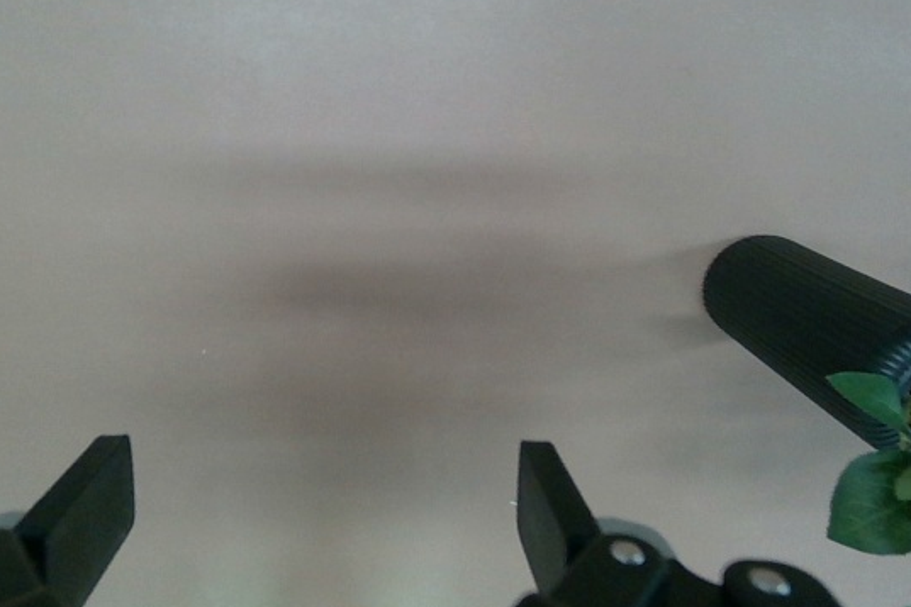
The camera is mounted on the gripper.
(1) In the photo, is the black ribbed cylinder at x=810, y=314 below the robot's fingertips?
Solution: no
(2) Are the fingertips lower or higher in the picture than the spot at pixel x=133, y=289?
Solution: lower
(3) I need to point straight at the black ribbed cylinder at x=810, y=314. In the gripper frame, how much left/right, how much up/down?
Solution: 0.311 m to the right and 0.041 m down
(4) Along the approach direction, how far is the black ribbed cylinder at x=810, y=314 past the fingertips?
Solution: 0.276 m
